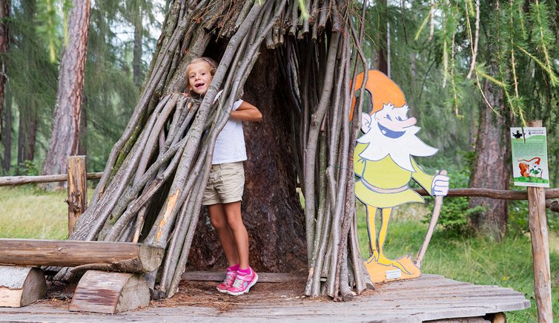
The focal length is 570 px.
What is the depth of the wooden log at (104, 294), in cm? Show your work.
Opposite edges: (74, 291), (150, 296)
True size ≈ 37.2 cm
Size in pixels = √((150 − 74)² + (296 − 291)²) = 76 px
Distance = focal length × true size / size in pixels = 570 × 37.2 / 76 = 279.0 cm
